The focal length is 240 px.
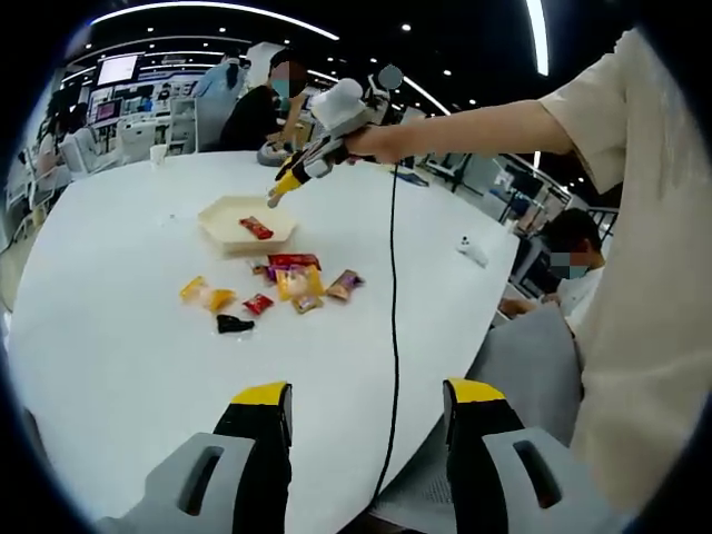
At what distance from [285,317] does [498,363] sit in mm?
370

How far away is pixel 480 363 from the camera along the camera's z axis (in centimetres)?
38.8

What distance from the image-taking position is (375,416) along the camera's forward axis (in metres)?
0.241

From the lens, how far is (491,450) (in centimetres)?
4.8

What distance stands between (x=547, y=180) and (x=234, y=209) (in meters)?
5.933

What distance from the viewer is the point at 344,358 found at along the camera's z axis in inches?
11.55

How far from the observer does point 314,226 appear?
0.540 metres

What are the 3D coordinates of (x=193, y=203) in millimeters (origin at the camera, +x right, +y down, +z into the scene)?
(-414, -172, 447)

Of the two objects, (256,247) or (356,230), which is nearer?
(256,247)

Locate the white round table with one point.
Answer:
(111, 367)

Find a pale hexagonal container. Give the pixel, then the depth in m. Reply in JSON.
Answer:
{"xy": [228, 211], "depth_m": 0.454}

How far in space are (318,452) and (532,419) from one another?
0.923ft

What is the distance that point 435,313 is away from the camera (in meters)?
0.435

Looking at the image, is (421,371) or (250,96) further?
(250,96)

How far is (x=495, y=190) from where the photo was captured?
13.429 ft

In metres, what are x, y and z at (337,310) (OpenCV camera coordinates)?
(-0.039, 0.057, 0.357)

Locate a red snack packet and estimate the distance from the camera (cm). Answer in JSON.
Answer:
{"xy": [256, 228], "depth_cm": 42.4}

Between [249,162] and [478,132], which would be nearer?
[478,132]

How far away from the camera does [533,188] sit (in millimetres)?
2949

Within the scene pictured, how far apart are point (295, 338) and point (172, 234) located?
1.079 feet

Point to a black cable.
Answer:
[394,334]
